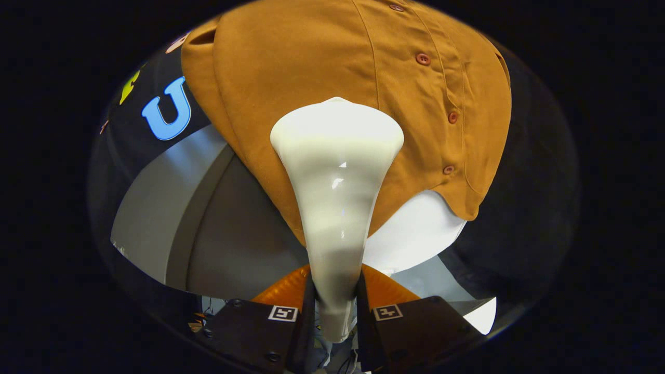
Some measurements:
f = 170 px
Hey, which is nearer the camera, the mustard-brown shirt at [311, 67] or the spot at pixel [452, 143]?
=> The mustard-brown shirt at [311, 67].
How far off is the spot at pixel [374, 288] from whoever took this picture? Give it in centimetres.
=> 9.4 cm.
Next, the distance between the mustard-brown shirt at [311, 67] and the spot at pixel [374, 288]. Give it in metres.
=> 0.191 m.
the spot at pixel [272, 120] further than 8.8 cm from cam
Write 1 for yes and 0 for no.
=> 1
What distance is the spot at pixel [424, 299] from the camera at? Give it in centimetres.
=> 6.5 cm.
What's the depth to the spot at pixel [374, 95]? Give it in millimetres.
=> 119 mm.
